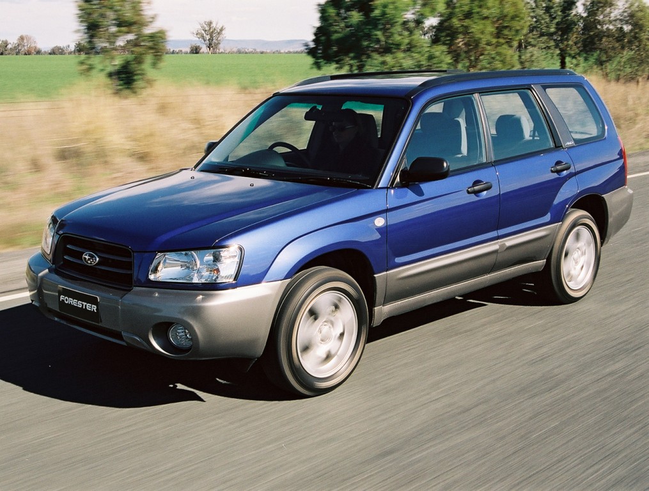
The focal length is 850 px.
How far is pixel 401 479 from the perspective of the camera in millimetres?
3828

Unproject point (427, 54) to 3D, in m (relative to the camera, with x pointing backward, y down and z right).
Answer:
(-18.34, -4.12, 2.22)

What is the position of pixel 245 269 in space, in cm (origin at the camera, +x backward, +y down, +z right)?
(-444, 12, -41)

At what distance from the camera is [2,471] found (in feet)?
12.9

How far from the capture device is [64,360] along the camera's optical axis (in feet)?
17.7

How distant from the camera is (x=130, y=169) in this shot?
1301 cm

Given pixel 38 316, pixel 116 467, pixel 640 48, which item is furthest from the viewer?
pixel 640 48

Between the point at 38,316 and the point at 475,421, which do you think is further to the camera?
the point at 38,316

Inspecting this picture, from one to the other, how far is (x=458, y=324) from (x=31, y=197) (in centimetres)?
699

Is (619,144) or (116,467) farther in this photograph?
(619,144)

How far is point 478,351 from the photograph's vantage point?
5.59m

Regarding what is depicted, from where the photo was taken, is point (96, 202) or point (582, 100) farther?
point (582, 100)

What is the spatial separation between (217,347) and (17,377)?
4.92ft

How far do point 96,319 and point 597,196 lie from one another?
13.9ft

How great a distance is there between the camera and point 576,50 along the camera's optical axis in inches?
1462

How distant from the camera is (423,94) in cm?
563

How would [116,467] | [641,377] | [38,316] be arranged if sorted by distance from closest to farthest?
[116,467], [641,377], [38,316]

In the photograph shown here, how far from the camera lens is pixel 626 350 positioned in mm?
5516

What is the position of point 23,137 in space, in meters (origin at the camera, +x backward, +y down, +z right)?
(-13.38, -1.70, -4.72)

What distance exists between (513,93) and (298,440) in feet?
11.1

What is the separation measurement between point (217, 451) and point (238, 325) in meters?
0.66

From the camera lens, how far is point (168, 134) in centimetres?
1470

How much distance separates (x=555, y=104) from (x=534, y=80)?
263 mm
